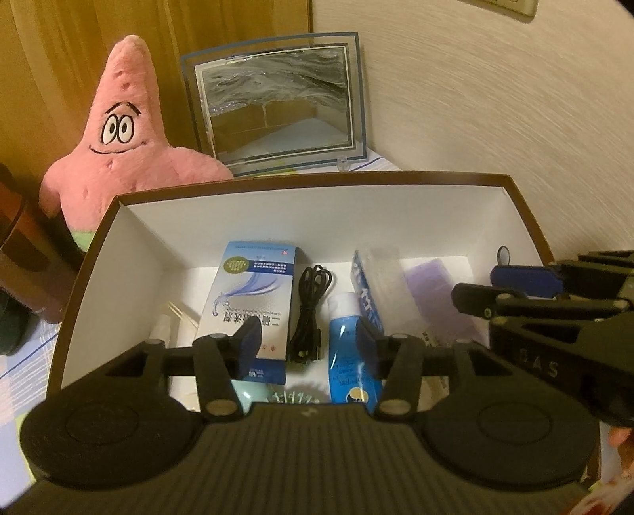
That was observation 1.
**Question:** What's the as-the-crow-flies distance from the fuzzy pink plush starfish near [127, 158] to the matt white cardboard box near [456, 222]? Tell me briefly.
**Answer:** I'd say 0.309 meters.

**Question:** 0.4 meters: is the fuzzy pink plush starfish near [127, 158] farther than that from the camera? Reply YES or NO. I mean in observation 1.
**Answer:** NO

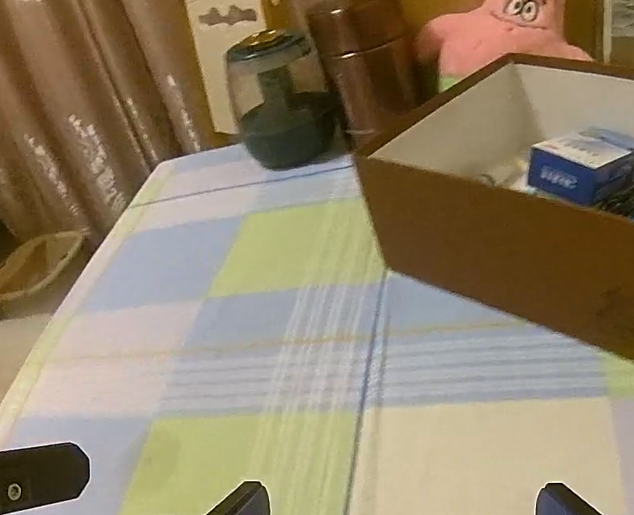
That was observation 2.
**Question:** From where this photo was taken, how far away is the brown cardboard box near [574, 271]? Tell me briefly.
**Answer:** Around 0.362 meters.

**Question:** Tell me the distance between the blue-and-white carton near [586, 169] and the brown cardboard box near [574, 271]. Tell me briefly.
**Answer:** approx 0.134 meters

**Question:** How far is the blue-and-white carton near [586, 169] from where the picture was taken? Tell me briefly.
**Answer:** 0.453 meters from the camera.

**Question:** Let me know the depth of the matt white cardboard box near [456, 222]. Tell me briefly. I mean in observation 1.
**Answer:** Estimated at 0.244 meters.

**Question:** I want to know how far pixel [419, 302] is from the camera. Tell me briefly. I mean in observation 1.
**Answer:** It's roughly 0.233 meters from the lens.

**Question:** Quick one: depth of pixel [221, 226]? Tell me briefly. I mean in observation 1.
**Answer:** Somewhere near 0.249 meters.

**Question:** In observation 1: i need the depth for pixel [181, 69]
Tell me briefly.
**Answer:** About 0.285 meters.

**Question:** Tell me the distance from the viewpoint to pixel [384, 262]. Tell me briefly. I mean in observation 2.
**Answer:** Close to 0.529 meters.

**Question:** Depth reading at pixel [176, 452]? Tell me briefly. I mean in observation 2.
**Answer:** About 0.430 meters.

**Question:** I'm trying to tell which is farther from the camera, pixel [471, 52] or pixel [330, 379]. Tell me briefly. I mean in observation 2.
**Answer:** Pixel [471, 52] is further away.

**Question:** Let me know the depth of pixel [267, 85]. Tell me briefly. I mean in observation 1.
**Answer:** That's 0.312 meters.

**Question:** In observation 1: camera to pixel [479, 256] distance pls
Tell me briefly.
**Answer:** Roughly 0.260 meters from the viewpoint.

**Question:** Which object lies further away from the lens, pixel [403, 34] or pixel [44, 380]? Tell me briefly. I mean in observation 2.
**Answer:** Pixel [403, 34] is the farther one.

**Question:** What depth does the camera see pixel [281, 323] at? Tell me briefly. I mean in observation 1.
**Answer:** About 0.203 meters.

